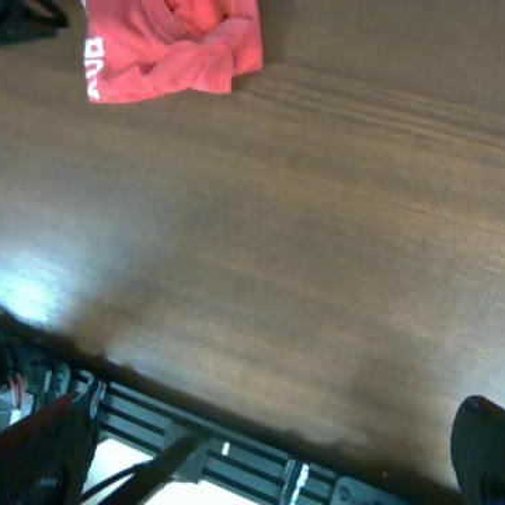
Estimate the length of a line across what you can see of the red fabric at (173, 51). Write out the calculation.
Physical size ≈ 18.8 cm
Edges: (84, 51), (261, 51)
Size in pixels = 261 - 84 = 177 px
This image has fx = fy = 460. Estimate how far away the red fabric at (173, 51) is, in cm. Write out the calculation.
Depth = focal length × physical size / size in pixels = 460 × 18.8 / 177 = 48.9 cm
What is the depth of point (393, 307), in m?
0.428
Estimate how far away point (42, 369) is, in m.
0.497
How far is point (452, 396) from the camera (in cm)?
41.1
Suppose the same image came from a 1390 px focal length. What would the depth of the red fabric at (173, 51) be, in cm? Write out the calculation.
Depth = focal length × physical size / size in pixels = 1390 × 18.8 / 177 = 147.6 cm
